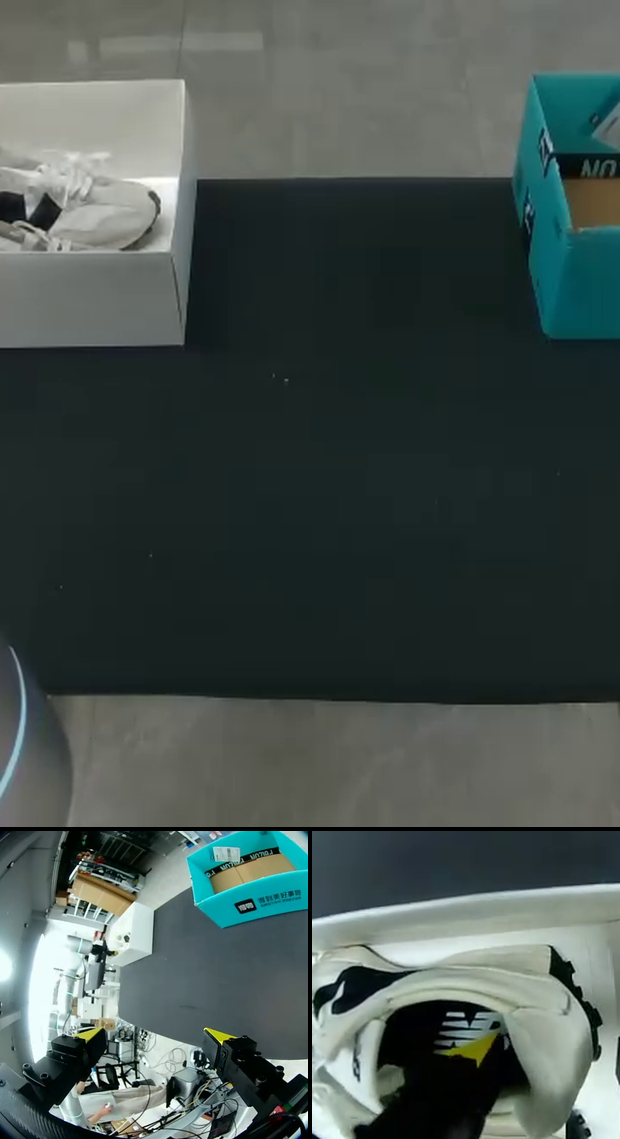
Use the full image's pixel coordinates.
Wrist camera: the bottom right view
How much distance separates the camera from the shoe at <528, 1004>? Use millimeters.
The shoe at <528, 1004> appears at a camera distance of 102 mm.
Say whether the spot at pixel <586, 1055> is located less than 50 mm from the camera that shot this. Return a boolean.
false
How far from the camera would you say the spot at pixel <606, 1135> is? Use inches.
The spot at pixel <606, 1135> sits 7.5 in from the camera.
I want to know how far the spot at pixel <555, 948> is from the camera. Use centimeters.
The spot at pixel <555, 948> has a depth from the camera of 17.6 cm.
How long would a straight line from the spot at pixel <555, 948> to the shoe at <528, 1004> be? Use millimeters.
Going straight from the spot at pixel <555, 948> to the shoe at <528, 1004> covers 90 mm.
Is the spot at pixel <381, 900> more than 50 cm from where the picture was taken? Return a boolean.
false
